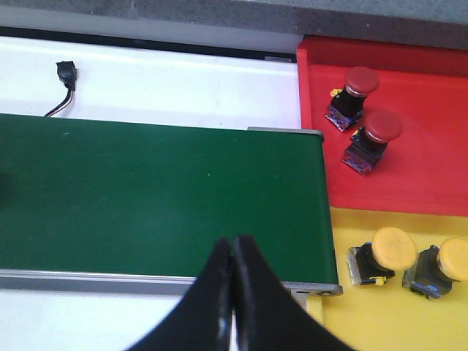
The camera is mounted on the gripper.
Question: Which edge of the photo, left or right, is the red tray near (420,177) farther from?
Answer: left

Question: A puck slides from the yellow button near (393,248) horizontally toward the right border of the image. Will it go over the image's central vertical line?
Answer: no

